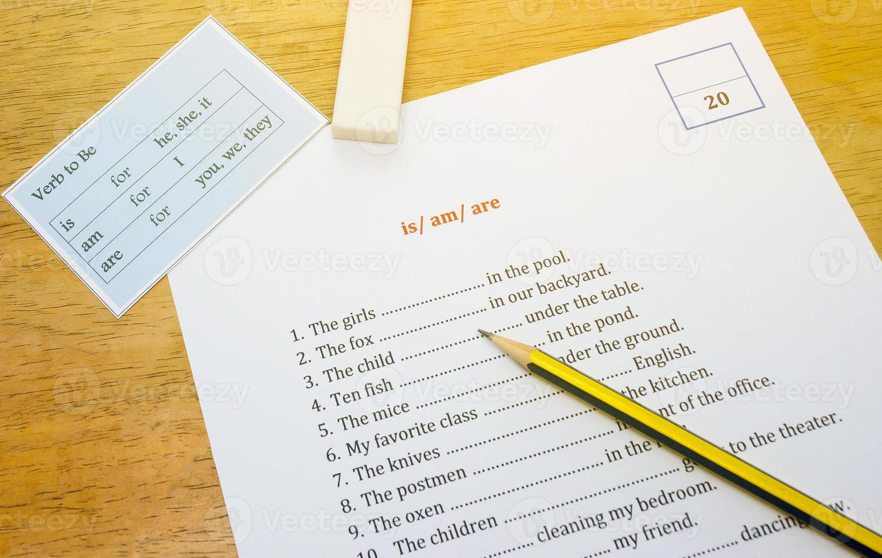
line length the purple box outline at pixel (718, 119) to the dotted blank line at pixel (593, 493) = 0.132 meters
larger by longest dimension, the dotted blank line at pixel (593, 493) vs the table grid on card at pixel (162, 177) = the table grid on card
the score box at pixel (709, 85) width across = 0.028 meters
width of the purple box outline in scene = 0.027 meters
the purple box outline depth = 0.251 meters
